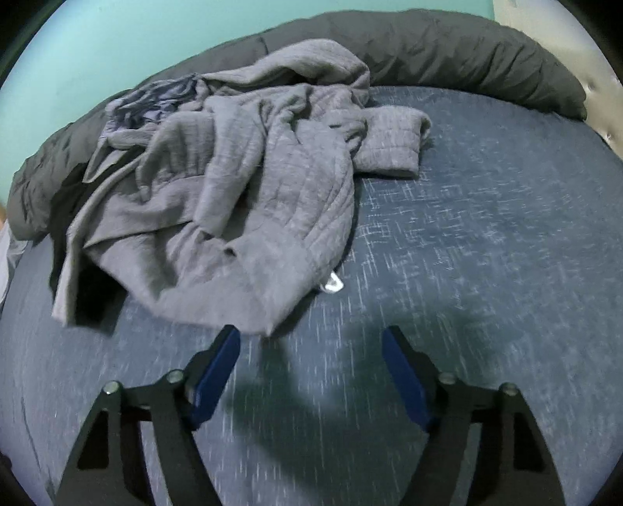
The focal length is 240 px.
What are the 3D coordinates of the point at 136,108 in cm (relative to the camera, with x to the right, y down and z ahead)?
(-26.2, -23.6, 22.6)

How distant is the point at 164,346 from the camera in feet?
0.48

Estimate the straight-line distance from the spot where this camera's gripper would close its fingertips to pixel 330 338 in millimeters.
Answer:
13

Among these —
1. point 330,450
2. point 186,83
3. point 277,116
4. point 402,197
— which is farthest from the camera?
point 186,83

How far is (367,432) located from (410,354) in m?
0.06

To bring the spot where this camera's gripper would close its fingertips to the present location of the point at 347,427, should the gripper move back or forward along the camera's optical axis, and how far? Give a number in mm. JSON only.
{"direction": "back", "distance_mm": 24}

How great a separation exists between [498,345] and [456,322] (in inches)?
1.38

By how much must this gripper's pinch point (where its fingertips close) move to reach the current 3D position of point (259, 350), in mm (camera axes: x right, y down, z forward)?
(-33, 15, 9)

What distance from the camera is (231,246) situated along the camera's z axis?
14.9cm

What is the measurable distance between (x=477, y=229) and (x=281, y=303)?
158 millimetres

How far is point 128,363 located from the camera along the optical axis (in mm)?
141

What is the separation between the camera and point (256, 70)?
23.5 cm

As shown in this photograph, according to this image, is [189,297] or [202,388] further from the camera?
[189,297]

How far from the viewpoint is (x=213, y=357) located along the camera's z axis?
0.264 feet

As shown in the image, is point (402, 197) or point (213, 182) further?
point (402, 197)

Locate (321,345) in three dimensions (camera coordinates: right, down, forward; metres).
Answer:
(0.006, 0.046, 0.134)

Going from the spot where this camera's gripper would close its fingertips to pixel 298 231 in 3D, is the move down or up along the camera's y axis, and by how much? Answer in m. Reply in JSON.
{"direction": "up", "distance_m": 0.058}

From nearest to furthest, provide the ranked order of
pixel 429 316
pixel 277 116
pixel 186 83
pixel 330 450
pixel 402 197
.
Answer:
pixel 330 450 < pixel 429 316 < pixel 277 116 < pixel 402 197 < pixel 186 83

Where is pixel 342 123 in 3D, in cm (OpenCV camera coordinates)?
(2.6, -12.0, 17.6)

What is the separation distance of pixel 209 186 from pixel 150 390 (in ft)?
0.43

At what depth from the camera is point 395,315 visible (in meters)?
0.14

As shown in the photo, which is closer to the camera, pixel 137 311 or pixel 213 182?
pixel 213 182

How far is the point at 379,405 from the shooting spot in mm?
109

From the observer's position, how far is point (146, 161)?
0.490 feet

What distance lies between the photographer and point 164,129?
0.14 meters

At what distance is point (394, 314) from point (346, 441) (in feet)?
0.26

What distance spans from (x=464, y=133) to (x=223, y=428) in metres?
0.39
